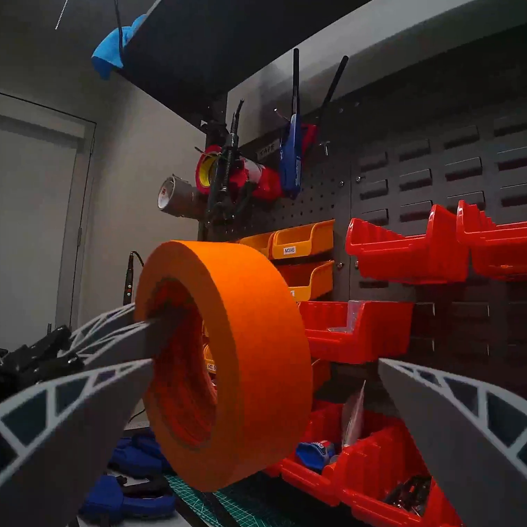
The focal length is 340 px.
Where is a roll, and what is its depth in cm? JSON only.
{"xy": [251, 365], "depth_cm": 12.2}
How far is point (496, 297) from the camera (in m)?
0.407
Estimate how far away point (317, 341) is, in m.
0.409
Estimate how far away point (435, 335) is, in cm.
45.8
